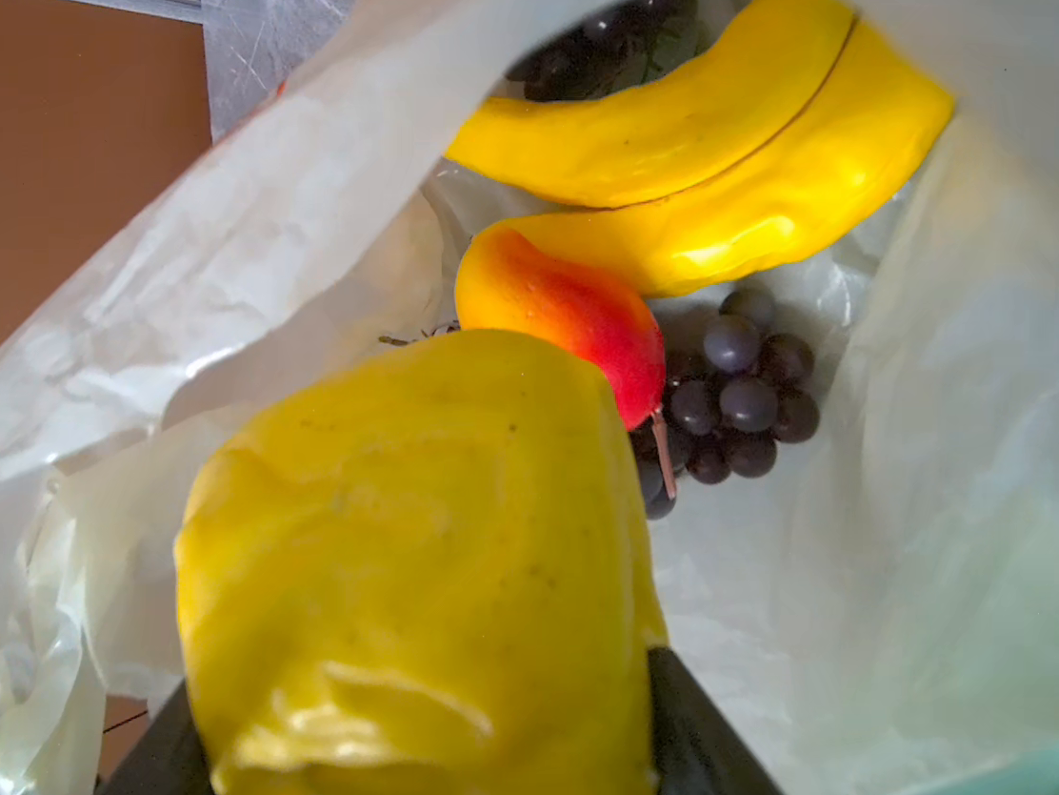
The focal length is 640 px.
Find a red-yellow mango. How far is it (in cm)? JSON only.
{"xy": [571, 315], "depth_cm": 20.3}
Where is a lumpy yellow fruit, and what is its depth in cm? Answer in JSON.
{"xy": [411, 553], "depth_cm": 7.4}
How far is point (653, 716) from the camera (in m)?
0.084
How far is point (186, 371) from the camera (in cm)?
9.7
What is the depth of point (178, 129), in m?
0.683
